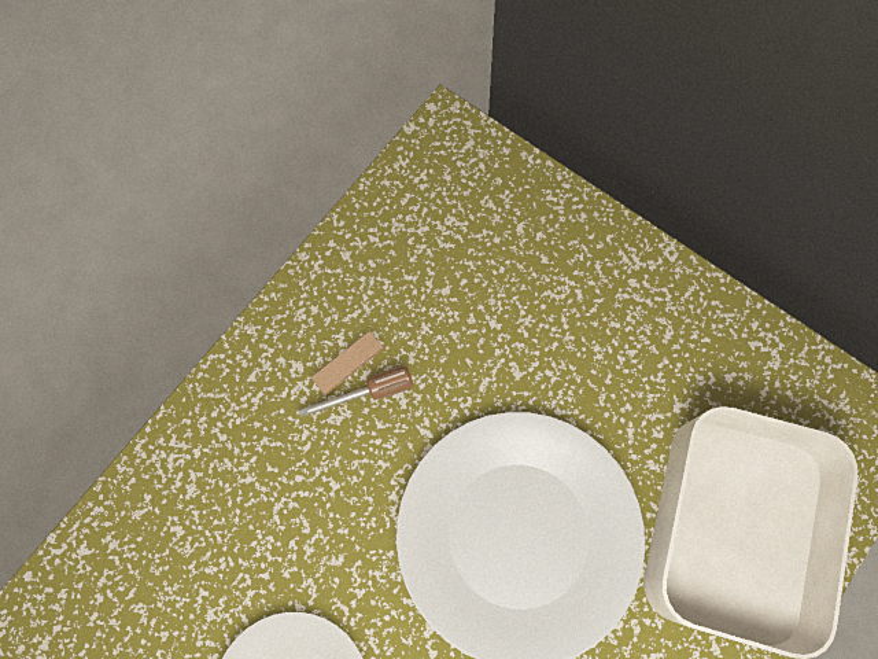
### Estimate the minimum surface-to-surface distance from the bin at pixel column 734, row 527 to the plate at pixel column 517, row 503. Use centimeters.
about 0.8 cm

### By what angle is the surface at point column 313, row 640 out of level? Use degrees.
about 24°

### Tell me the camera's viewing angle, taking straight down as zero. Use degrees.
about 16°

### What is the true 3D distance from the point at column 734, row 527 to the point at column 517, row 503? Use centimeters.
about 23.3 cm

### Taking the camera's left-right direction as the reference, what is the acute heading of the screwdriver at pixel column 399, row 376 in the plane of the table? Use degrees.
about 19°

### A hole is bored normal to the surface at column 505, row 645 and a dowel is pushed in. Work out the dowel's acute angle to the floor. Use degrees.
about 68°

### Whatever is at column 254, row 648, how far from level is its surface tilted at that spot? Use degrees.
about 21°

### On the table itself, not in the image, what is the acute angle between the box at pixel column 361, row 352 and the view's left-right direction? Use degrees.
about 40°

